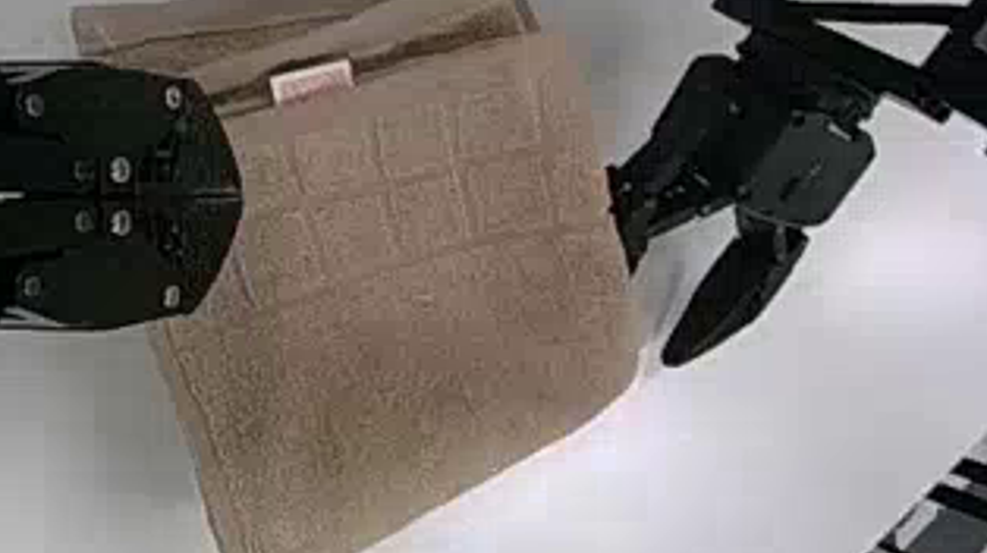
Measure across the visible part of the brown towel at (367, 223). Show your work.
Physical span: about 18.4 cm
Edge pixels: (298, 41), (467, 488)
Span in the image = sqrt((467 - 298)^2 + (488 - 41)^2) = 478 px
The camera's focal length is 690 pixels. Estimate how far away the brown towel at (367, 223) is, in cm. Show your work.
Distance from the camera = focal length * physical span / span in the image = 690 * 18.4 / 478 = 26.6 cm
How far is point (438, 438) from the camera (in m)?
0.267
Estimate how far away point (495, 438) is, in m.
0.277
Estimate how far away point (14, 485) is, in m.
0.226
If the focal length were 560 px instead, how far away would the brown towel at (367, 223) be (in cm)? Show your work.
Distance from the camera = focal length * physical span / span in the image = 560 * 18.4 / 478 = 21.6 cm
